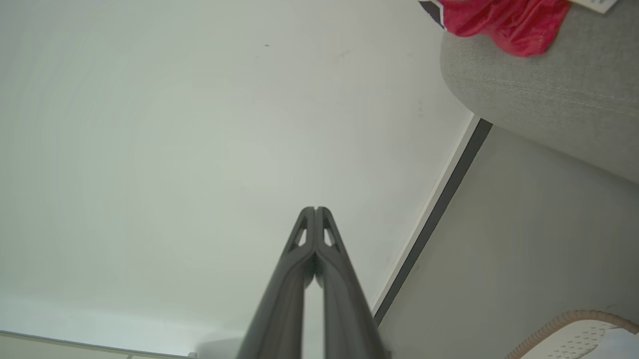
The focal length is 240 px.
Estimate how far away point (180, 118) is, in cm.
57.2
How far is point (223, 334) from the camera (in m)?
1.003
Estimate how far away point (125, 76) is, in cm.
51.9
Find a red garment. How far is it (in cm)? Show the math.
Position in the image: (520, 23)
Edges: (446, 28), (558, 28)
Size in the image = 558 - 446 = 112 px
Real size ≈ 7.8 cm
Distance = focal length × real size / size in the image = 240 × 7.8 / 112 = 16.7 cm
